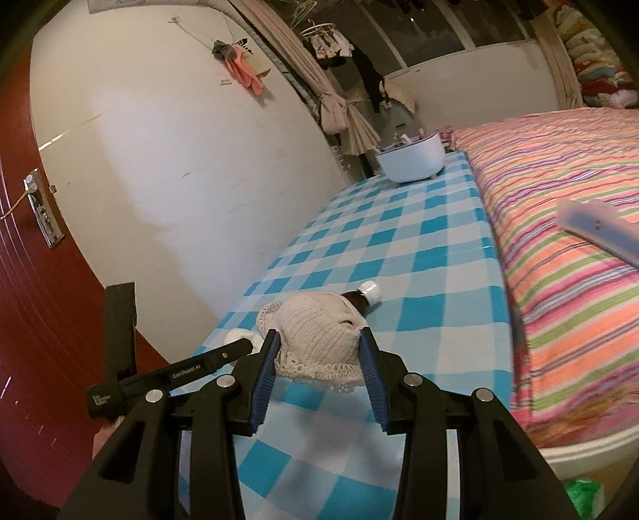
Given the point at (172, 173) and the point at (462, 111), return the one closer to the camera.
The point at (172, 173)
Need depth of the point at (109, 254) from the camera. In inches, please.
~19.6 inches
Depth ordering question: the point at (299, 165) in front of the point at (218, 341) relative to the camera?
Nope
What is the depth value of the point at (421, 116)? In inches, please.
~80.4 inches
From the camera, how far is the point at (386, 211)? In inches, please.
~23.6 inches
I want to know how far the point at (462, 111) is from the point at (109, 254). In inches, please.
~110.8 inches
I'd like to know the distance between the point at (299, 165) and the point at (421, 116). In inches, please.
~65.9 inches
